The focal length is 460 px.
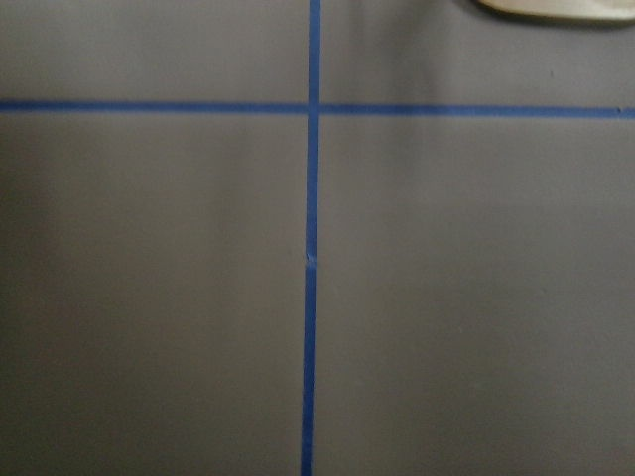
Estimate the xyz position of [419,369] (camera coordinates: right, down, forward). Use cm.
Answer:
(8.9, 11.3, 40.5)

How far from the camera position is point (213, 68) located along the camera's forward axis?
1.285ft

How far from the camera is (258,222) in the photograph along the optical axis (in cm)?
39.8

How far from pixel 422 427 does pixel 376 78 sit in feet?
1.006

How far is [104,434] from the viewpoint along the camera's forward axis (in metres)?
0.406

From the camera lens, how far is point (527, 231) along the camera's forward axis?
1.311ft

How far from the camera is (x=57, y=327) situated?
402 millimetres

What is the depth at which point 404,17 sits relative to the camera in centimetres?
39.0

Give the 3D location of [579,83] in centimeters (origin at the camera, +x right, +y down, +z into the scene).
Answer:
(22.4, -13.4, 39.3)

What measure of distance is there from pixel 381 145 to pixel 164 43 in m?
0.204

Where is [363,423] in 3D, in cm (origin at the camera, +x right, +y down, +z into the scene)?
(4.0, 16.2, 40.7)

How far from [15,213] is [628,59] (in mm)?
543

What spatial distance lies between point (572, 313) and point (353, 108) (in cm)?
26.2

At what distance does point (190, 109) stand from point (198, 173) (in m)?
0.054

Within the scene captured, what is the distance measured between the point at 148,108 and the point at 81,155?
0.070m

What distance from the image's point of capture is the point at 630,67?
0.392 meters

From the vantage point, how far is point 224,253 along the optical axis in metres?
0.399

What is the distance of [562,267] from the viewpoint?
40.1 cm
